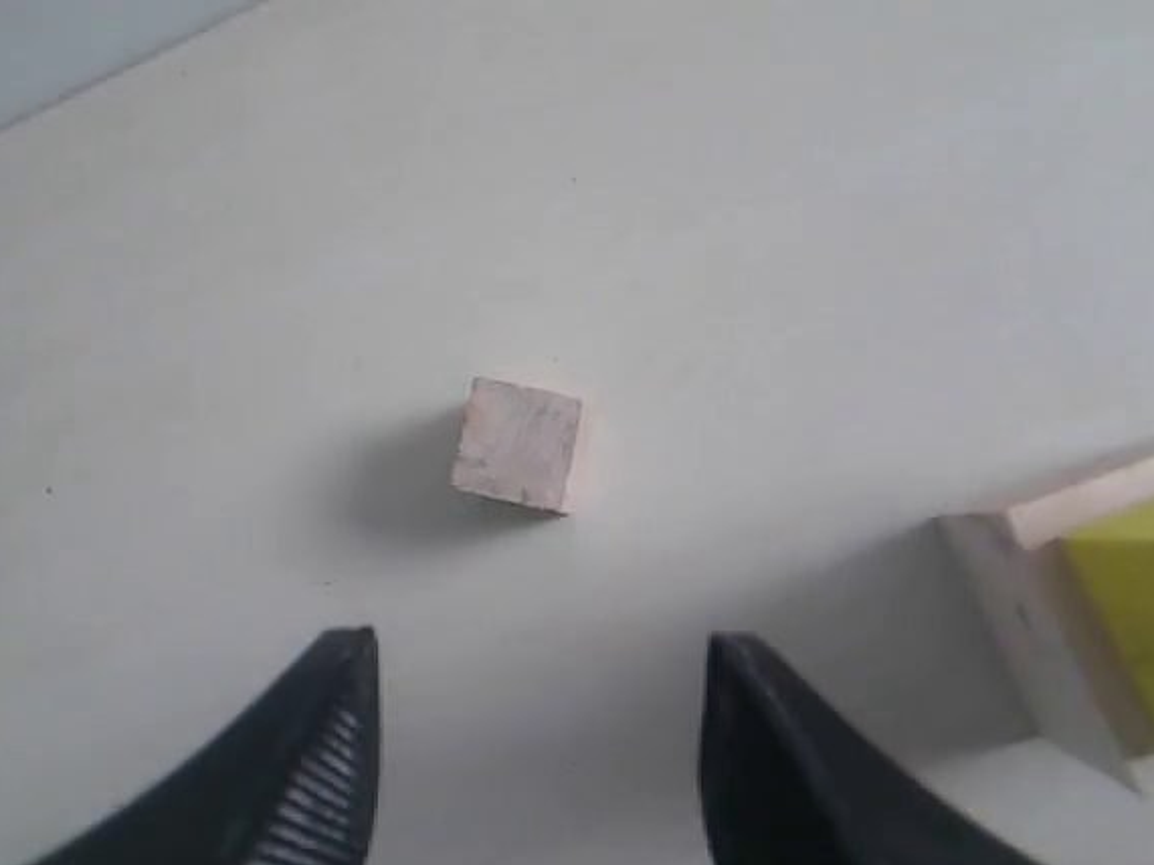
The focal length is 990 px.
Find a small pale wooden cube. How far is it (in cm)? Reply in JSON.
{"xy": [514, 459], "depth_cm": 32.5}
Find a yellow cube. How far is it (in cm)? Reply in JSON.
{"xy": [1130, 556], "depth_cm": 22.3}
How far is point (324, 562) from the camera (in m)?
0.38
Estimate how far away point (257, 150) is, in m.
0.40
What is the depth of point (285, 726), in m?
0.09
